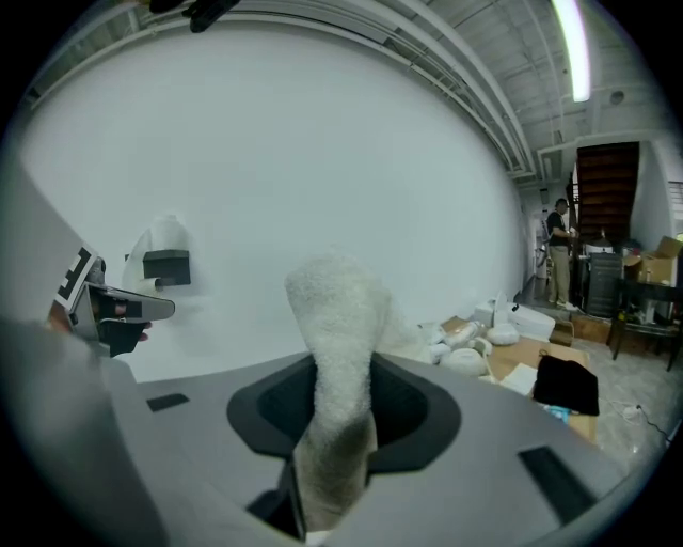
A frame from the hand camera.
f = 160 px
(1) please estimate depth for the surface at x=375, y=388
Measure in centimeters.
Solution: 8.7 cm
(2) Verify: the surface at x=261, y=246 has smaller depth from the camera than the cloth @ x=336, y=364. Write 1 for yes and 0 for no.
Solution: 0
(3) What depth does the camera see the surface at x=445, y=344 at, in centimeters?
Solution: 56.8 cm
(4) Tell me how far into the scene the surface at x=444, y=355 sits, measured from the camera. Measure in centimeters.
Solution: 50.0 cm
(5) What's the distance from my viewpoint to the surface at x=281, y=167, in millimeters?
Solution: 443 mm
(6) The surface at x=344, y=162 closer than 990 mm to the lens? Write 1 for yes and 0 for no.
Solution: 1
